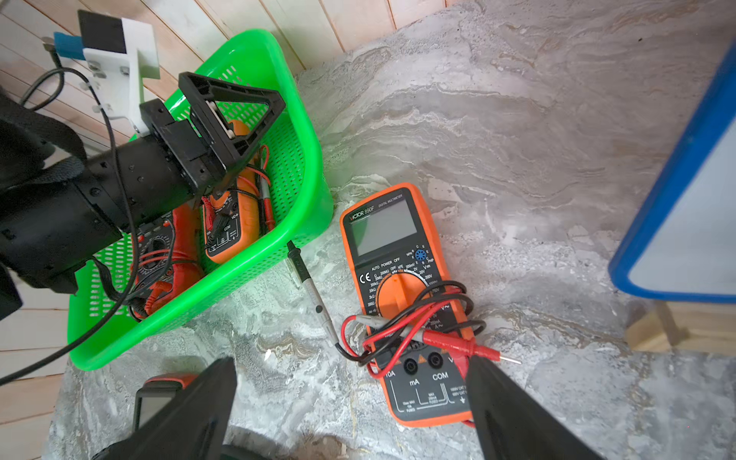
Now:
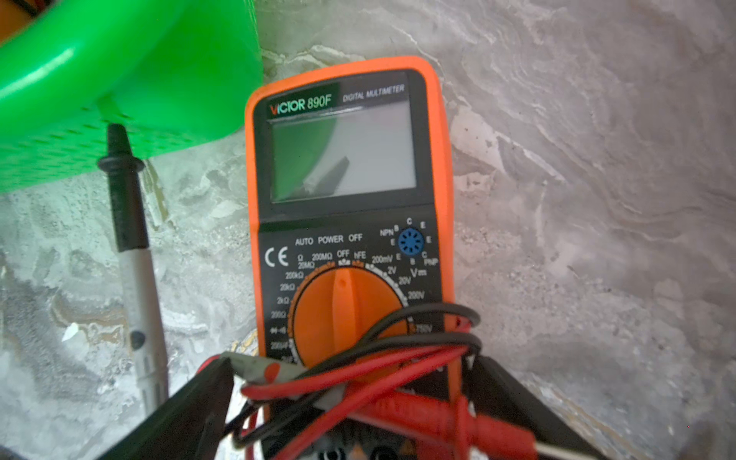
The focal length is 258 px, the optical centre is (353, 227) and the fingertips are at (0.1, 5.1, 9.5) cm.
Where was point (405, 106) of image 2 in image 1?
[404, 201]
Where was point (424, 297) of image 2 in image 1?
[432, 277]
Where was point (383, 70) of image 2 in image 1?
[392, 191]
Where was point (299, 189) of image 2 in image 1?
[368, 247]
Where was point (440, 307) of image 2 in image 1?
[441, 283]
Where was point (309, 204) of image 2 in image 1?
[373, 252]
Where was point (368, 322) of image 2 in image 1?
[411, 295]
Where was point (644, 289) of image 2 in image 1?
[563, 235]
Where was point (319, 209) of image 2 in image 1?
[378, 252]
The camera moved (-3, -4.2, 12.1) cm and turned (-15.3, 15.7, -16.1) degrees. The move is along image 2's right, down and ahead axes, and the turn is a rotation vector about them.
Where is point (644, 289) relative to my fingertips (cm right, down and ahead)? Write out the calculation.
Same point in image 1: (563, 235)
Lens distortion: small
With the camera's turn undone = (563, 235) rotated by (15.3, -15.7, 16.1) degrees = (466, 211)
Shift in x = 466 - 644 = -178 px
Pixels from centre = 466 - 353 = 113 px
Depth = (focal length · move right - pixels from centre · move ahead) / shift = (258 · (-3) - 113 · 12.1) / (-178) = (-774 - 1367.3) / (-178) = -2141.3 / (-178) = 12.0 cm
Right of the camera ≈ 13.6 cm
Down from the camera ≈ 2.7 cm
From the fingertips = (right, down, depth) - fingertips = (13.6, 2.7, 12.0) - (0.1, 5.1, 9.5) = (13.5, -2.4, 2.5) cm
Is that point where the fingertips would close? no
